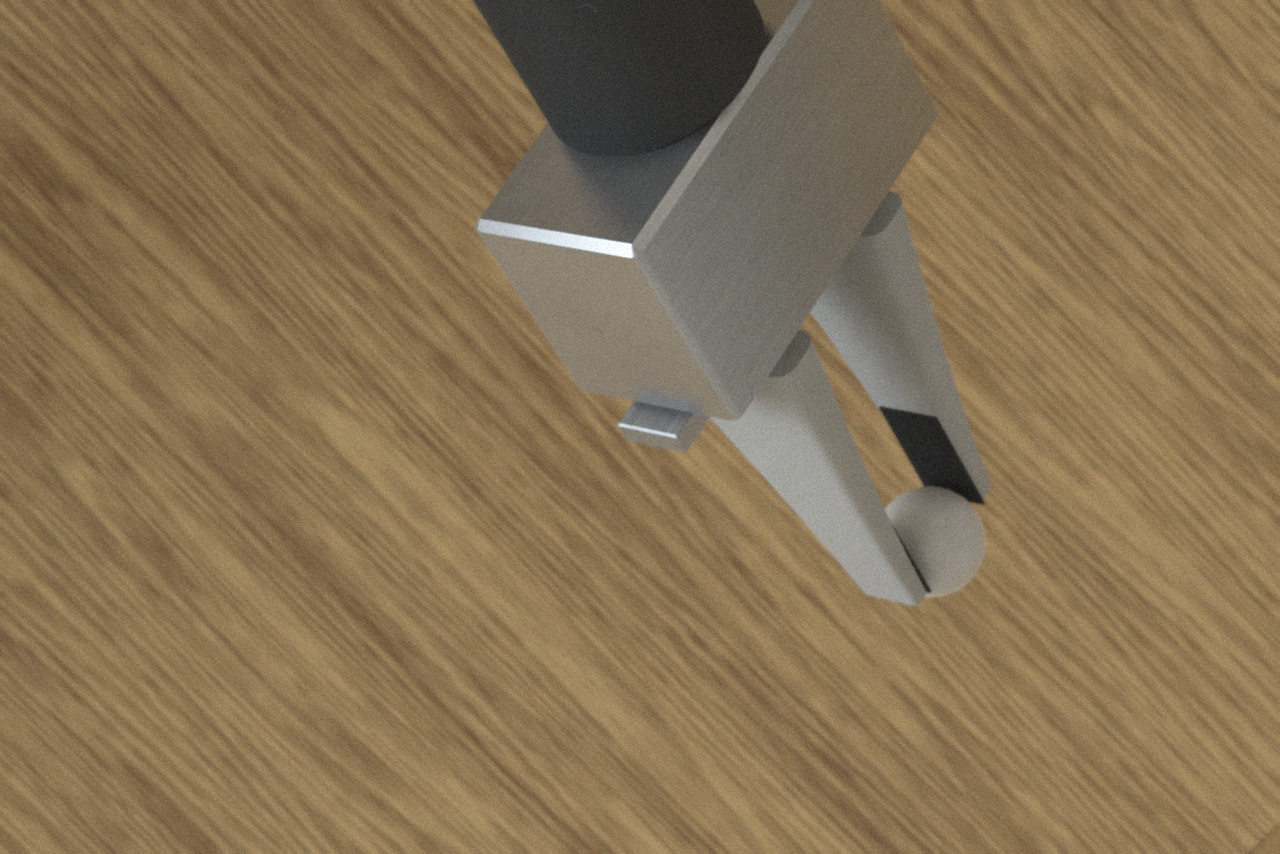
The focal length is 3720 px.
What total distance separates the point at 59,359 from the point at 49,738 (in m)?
0.124

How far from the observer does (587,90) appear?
756mm

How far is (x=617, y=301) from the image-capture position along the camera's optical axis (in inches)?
30.42

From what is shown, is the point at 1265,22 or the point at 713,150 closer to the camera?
the point at 713,150

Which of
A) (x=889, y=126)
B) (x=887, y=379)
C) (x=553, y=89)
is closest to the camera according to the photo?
(x=553, y=89)

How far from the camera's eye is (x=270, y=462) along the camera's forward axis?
1218 millimetres

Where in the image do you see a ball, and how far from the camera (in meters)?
(939, 536), 0.877 meters

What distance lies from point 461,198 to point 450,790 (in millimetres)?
194

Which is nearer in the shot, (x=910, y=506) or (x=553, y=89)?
(x=553, y=89)

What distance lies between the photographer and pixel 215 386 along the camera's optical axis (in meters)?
1.217

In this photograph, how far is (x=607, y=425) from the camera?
1217 millimetres

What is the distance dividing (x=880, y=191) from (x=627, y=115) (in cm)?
7.8

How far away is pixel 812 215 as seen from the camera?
0.796m

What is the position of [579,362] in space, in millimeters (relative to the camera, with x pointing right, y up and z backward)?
(-13, 14, -805)

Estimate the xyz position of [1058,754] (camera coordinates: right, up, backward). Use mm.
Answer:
(137, -107, -1219)

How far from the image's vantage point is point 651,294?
0.762 metres

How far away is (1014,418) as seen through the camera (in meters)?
1.217

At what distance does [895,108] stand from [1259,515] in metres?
0.442
